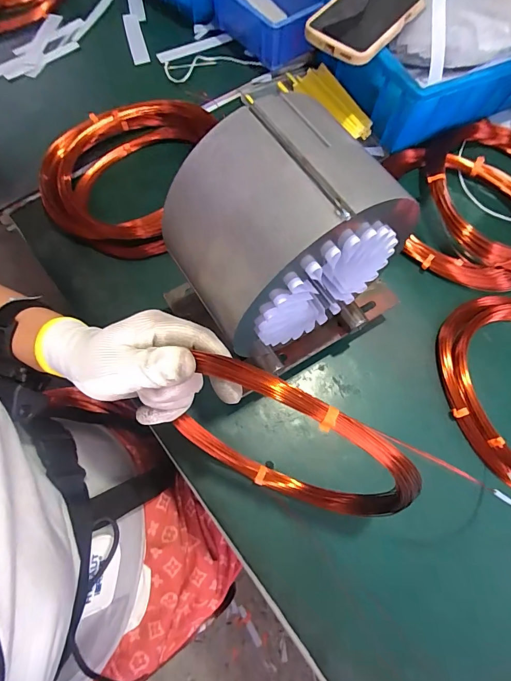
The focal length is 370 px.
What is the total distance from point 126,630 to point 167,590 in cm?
6.0

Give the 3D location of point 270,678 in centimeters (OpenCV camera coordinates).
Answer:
(3.5, 84.2, 86.9)

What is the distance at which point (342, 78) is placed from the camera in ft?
1.732

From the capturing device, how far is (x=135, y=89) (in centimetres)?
52.8

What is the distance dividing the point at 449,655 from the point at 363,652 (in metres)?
0.073

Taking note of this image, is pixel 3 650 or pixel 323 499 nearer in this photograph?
pixel 3 650

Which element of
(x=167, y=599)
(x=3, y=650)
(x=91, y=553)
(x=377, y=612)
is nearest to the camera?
(x=3, y=650)

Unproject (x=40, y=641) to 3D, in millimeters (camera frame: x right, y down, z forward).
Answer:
(-127, 179, 205)

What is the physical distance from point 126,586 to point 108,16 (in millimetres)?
770

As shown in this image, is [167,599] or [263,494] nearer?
[263,494]

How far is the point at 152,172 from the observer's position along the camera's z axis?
1.568 ft

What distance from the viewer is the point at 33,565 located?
0.228 metres

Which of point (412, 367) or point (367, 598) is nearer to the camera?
point (367, 598)

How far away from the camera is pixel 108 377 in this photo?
0.230 metres

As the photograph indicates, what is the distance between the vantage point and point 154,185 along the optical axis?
0.476 metres

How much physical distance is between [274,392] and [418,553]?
0.759 ft

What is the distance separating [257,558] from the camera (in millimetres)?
311

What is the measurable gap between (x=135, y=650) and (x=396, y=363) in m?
0.418

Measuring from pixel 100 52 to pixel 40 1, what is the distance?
0.146 meters

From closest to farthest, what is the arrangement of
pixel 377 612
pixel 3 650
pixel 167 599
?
1. pixel 3 650
2. pixel 377 612
3. pixel 167 599

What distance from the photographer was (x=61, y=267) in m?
0.426

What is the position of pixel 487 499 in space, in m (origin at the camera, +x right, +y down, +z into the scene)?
(0.210, 0.146, 0.335)

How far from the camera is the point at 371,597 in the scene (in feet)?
1.000
